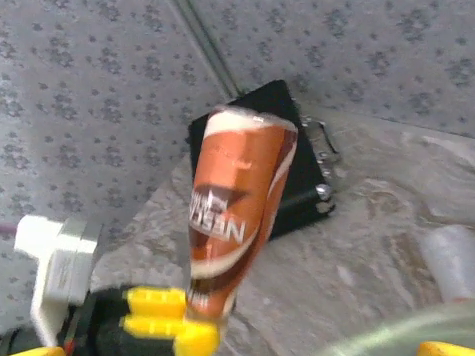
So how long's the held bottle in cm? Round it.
Roughly 14 centimetres.
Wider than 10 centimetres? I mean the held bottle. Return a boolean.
False
